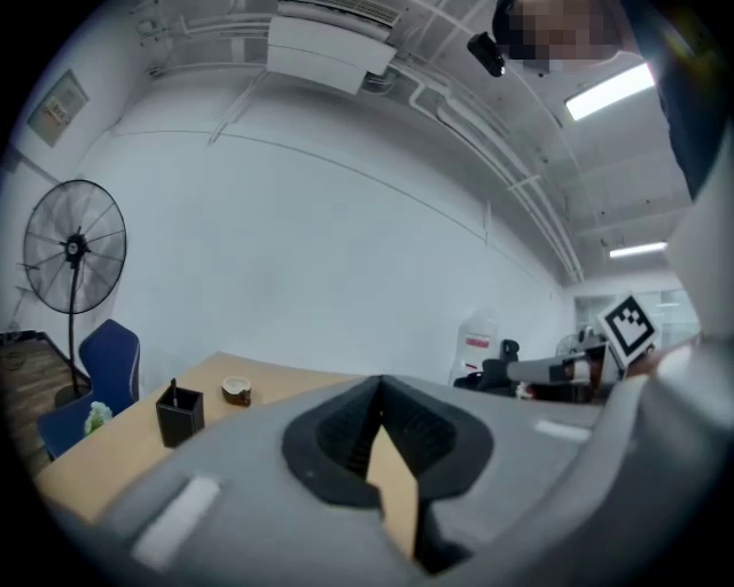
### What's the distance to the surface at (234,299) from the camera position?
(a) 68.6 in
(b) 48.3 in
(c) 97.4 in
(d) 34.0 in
(d)

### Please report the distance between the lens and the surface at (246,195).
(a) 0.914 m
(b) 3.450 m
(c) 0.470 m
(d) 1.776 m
(a)

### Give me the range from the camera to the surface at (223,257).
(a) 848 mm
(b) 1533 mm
(a)

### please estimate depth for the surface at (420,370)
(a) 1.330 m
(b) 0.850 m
(a)

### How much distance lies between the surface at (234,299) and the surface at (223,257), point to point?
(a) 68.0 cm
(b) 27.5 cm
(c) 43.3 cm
(b)

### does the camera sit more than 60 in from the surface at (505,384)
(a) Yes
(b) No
(b)

